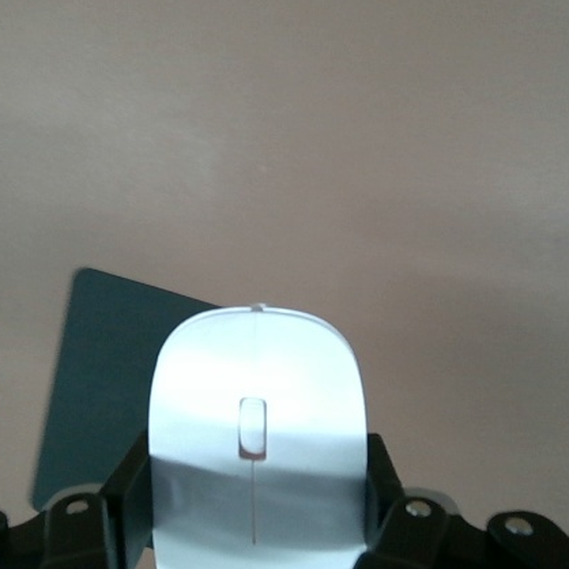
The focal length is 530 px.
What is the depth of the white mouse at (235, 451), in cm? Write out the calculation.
True size ≈ 5.5 cm
Endpoints: (150, 451), (365, 451)
Size in the image = 365 - 150 = 215 px
Depth = focal length × true size / size in the image = 530 × 5.5 / 215 = 13.6 cm
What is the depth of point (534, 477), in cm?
38.9
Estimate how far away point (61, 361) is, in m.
0.399
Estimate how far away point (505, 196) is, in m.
0.357
